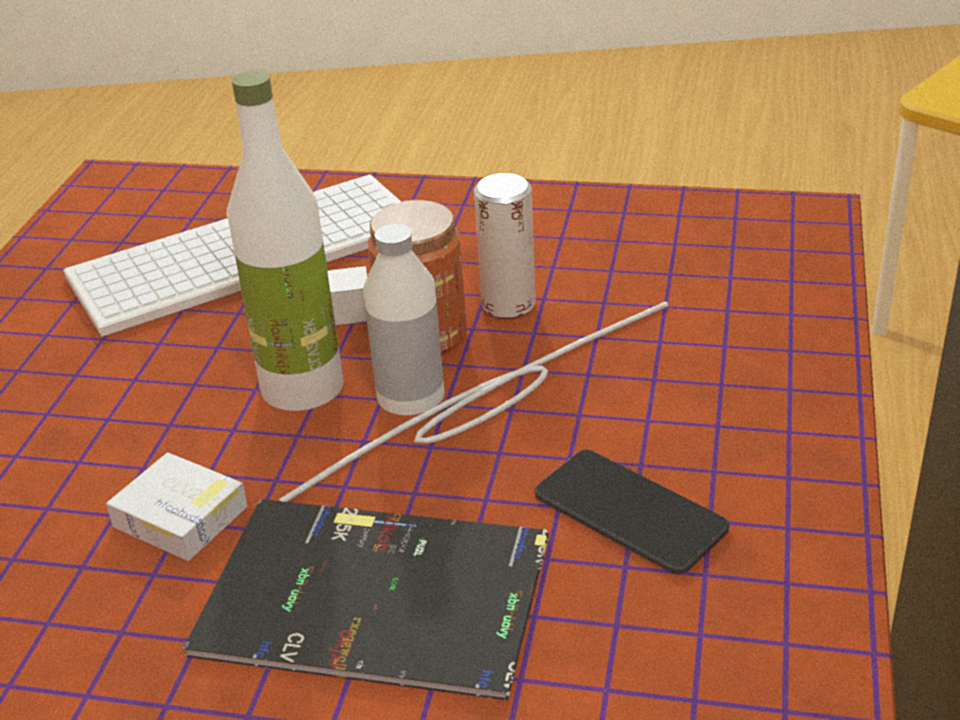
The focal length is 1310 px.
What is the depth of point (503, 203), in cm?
119.4
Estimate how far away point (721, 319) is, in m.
1.25
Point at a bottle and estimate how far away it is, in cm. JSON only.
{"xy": [403, 326], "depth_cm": 110.4}
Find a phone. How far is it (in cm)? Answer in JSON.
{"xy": [633, 511], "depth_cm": 103.0}
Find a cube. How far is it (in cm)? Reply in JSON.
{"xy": [348, 295], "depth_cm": 126.4}
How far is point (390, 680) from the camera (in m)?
0.91
